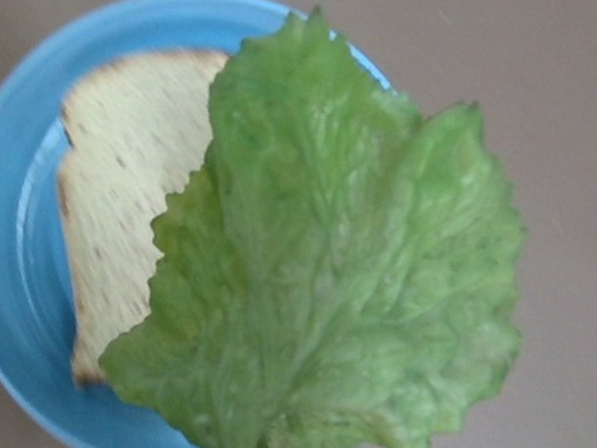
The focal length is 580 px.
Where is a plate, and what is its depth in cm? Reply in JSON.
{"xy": [11, 263], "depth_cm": 23.9}
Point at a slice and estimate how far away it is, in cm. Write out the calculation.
Pixel: (135, 119)
Edges: (82, 384), (151, 53)
Size in the image = √((151 - 82)² + (384 - 53)²) = 338 px
True size ≈ 14.0 cm
Depth = focal length × true size / size in the image = 580 × 14.0 / 338 = 24.0 cm
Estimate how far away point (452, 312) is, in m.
0.138
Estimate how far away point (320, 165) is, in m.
0.130
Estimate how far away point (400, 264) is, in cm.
13.4
